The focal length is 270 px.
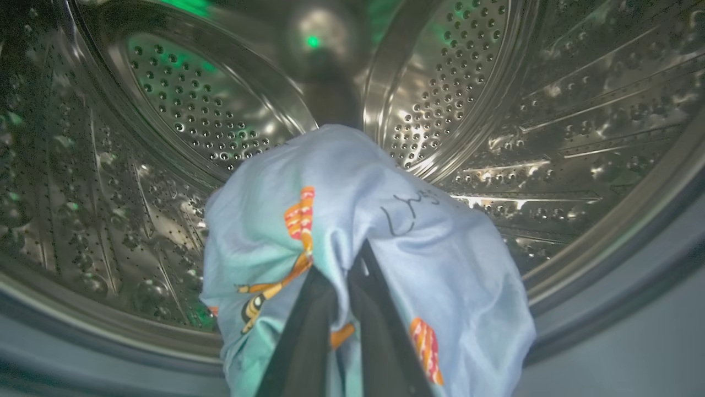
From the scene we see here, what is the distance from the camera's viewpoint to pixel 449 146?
341 mm

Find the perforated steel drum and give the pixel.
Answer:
[468,100]
